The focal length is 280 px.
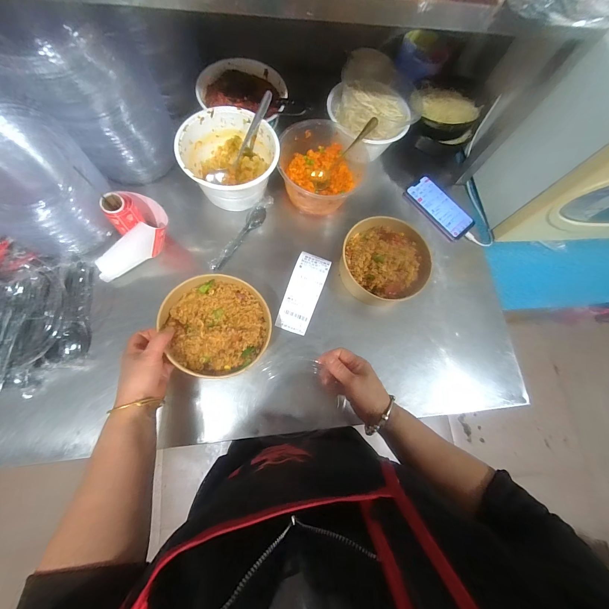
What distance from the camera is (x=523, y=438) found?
1.337m

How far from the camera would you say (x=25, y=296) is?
0.417 meters

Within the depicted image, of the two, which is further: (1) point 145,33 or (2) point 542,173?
(2) point 542,173

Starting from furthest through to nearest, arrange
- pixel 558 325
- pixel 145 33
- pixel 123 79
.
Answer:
pixel 558 325
pixel 145 33
pixel 123 79

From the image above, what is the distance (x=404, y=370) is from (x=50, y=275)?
62.0 centimetres

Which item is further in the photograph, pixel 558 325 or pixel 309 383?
pixel 558 325

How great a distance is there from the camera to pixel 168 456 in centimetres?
110.7

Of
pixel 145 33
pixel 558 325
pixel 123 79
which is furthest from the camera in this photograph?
pixel 558 325

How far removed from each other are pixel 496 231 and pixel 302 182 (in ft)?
1.397

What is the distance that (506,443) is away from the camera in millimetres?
1366

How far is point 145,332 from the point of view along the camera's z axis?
0.414m

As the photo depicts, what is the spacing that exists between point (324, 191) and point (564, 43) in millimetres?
394

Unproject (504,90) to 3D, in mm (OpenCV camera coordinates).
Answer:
(394, -423, 557)

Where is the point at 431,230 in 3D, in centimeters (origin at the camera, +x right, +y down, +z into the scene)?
(26.6, -15.5, 59.0)

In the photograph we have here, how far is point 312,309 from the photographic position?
481 mm

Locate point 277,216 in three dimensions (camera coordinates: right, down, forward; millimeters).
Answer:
(-56, -181, 581)

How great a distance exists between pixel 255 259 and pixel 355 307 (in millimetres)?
212

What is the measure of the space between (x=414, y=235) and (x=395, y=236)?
43mm

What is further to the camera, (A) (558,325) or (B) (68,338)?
(A) (558,325)

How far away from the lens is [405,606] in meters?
0.144

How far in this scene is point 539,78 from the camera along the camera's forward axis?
1.448ft

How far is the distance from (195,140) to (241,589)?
59.9 centimetres

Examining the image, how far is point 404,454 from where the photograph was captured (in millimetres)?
350
